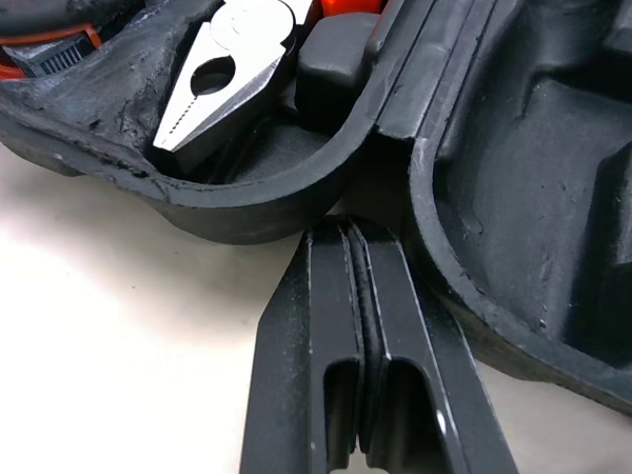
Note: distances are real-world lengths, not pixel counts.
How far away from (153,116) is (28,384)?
0.063 m

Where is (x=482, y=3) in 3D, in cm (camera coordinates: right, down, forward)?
(3.5, -4.9, 8.5)

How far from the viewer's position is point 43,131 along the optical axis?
0.071 meters

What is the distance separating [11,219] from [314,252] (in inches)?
3.22

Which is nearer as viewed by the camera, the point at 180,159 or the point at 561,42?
the point at 180,159

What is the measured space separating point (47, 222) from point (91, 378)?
4.1 centimetres

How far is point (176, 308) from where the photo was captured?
0.093 m

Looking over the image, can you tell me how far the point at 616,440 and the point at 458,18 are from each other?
88mm

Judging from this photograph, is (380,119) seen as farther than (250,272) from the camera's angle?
No

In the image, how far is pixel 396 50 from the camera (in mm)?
80

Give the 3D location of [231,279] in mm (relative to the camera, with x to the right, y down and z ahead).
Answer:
(-19, 10, 95)

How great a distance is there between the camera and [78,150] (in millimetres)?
71

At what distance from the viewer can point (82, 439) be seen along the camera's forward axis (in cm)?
8.3

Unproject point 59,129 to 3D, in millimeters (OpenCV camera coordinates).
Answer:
(-45, -19, 71)

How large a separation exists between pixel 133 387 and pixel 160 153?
4.9cm

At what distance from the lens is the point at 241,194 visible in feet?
0.219

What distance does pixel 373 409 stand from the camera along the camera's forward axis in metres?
0.061

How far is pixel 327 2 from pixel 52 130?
64mm

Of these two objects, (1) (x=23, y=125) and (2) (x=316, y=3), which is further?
(2) (x=316, y=3)

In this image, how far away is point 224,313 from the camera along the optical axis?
92mm

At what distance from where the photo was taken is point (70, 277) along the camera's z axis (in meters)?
0.096
